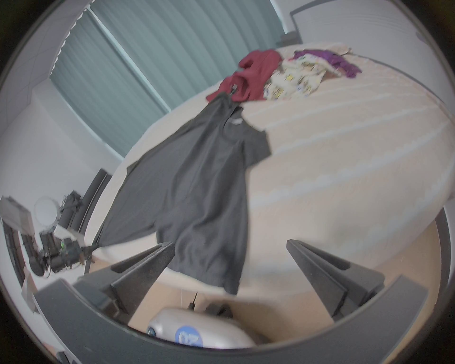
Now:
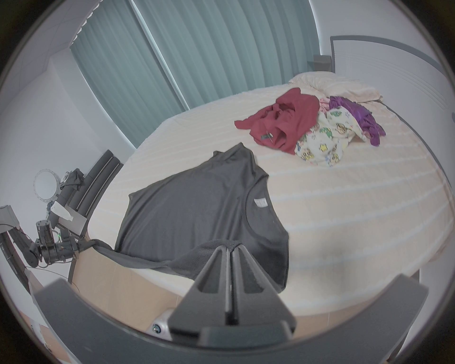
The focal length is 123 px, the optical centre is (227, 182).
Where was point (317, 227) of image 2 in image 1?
[307, 143]
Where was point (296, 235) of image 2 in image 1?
[282, 158]
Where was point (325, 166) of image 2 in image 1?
[300, 97]
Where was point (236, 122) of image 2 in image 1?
[207, 97]
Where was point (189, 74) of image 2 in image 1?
[165, 77]
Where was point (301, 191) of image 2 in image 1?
[277, 120]
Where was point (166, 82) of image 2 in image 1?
[144, 90]
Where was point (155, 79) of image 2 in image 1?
[134, 90]
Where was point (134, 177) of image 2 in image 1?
[120, 177]
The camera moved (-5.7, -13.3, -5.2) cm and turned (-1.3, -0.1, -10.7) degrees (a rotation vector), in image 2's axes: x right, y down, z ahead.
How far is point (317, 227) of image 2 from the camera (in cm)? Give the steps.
Same point in image 1: (307, 143)
Lens distortion: too large to triangulate
Estimated depth ≈ 21.4 cm
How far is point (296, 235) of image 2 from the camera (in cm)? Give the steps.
Same point in image 1: (282, 158)
Lens distortion: too large to triangulate
Estimated depth ≈ 22.2 cm
